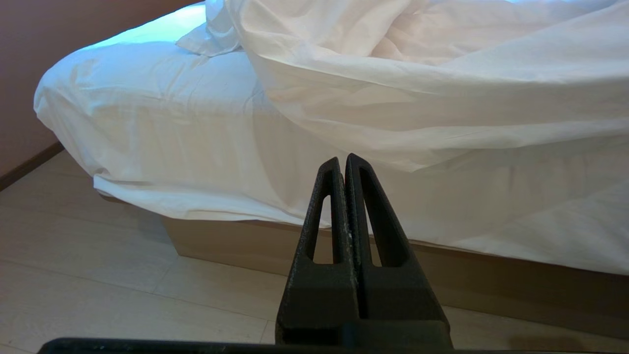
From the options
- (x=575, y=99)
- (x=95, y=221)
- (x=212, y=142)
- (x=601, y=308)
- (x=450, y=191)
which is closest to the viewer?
(x=575, y=99)

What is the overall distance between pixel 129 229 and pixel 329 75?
101.7cm

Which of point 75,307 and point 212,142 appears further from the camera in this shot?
point 75,307

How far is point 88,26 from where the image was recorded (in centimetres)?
151.9

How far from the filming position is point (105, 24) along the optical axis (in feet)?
5.280

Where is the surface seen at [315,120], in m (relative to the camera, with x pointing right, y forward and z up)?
(-0.001, 0.335, 0.062)

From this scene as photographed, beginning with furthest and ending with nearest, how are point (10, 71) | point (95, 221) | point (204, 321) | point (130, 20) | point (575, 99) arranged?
point (130, 20) → point (10, 71) → point (95, 221) → point (204, 321) → point (575, 99)

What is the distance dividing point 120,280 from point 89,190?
470mm

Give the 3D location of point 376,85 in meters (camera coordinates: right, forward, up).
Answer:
(0.051, 0.269, 0.080)

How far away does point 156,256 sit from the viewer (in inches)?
37.79

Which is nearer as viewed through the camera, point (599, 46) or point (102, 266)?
point (599, 46)

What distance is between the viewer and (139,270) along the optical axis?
3.055ft

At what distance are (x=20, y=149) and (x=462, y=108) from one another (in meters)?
1.684

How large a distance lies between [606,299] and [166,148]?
90.9 centimetres

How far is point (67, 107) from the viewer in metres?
0.640

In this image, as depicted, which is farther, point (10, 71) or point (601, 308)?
point (10, 71)

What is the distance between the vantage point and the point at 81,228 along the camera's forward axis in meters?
1.062

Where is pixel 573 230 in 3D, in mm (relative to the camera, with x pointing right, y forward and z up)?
(383, 473, -75)

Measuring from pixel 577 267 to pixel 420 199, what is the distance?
0.262 meters

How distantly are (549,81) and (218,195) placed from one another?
1.838 ft

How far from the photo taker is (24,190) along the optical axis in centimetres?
121.6

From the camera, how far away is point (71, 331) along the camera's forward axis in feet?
2.627

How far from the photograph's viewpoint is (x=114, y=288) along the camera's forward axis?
0.893 meters
